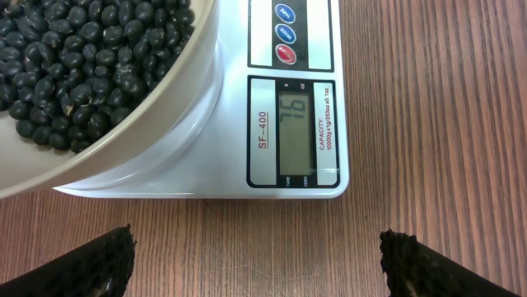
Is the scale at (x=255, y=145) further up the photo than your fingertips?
yes
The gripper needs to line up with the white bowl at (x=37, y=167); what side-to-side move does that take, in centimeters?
left: 10.8 centimeters
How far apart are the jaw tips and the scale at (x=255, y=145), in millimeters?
72 millimeters
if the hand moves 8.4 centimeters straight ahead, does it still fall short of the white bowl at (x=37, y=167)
no
